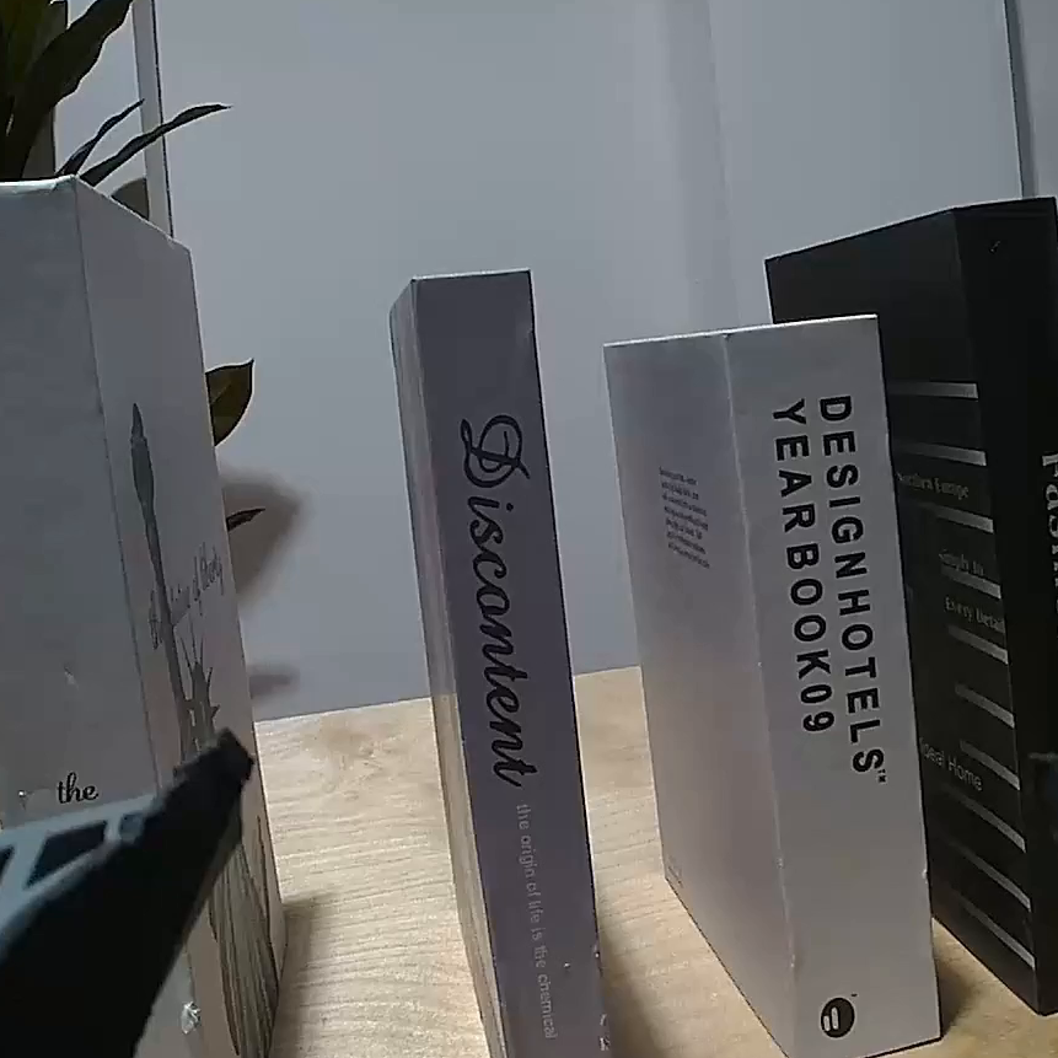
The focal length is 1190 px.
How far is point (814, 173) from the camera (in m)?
1.772
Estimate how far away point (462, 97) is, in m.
1.816
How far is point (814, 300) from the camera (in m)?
0.457
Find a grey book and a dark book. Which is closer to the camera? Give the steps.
Grey book: pixel (468, 336), depth ≈ 29.7 cm
Dark book: pixel (960, 285), depth ≈ 34.4 cm
Depths: 29.7 < 34.4
Closer: grey book
